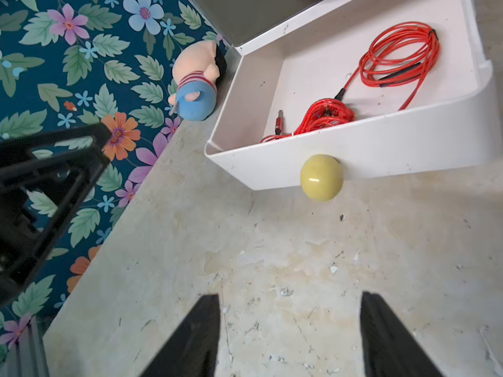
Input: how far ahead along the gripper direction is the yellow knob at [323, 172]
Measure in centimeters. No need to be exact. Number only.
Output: 9
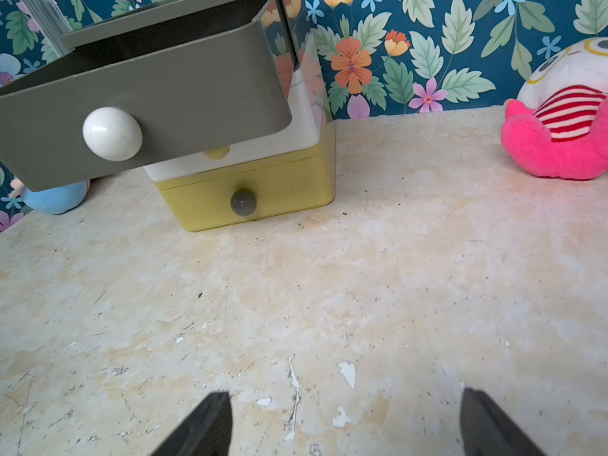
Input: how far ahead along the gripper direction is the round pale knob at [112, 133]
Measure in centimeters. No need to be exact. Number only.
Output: 12
